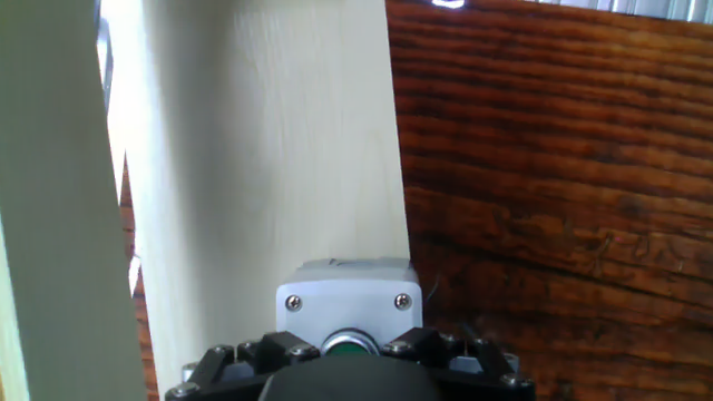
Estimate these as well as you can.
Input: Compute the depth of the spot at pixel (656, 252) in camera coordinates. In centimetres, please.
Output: 34
